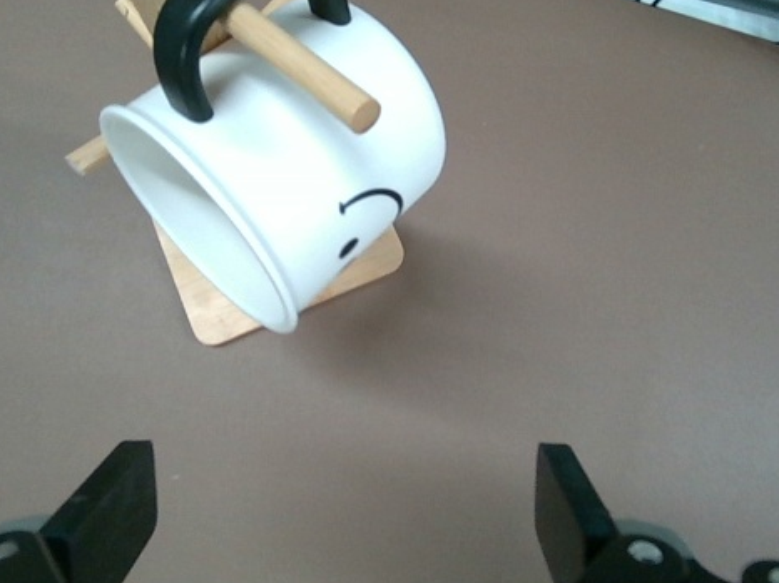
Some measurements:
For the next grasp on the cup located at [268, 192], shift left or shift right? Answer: Left.
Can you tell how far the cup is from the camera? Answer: 0.189m.
